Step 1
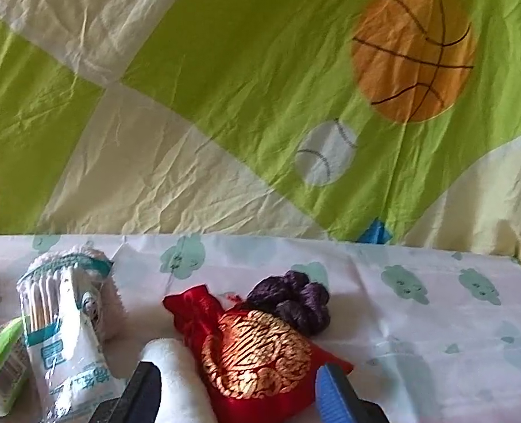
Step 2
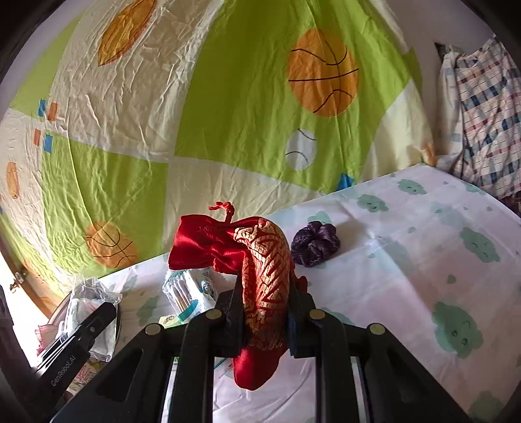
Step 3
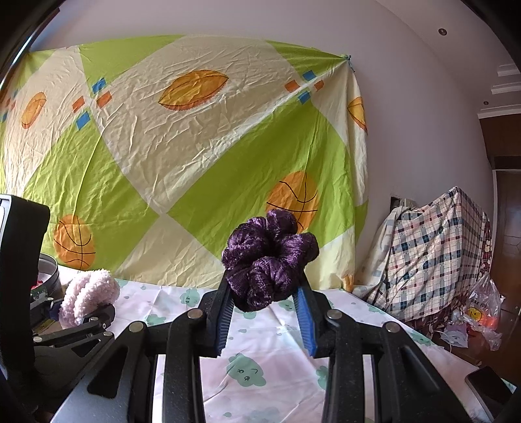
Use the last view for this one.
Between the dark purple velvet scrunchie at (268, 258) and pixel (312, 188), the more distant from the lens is pixel (312, 188).
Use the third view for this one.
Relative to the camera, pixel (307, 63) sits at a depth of 437 millimetres.
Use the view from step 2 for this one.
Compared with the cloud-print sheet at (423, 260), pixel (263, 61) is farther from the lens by 80 millimetres.
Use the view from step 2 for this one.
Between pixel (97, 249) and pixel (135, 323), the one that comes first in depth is pixel (135, 323).
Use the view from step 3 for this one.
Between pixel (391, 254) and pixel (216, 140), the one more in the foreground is pixel (216, 140).
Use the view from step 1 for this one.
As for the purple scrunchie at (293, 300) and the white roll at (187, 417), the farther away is the purple scrunchie.
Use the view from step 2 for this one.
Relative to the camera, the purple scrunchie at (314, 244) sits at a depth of 231 millimetres.
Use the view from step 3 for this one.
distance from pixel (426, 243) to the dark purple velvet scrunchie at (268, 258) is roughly 638 millimetres
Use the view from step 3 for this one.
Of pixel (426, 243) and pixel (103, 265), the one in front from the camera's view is pixel (103, 265).
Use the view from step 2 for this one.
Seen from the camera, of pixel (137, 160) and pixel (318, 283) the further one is pixel (137, 160).
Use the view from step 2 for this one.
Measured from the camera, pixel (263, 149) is 324 millimetres away.
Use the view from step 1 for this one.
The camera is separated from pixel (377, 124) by 336 millimetres.
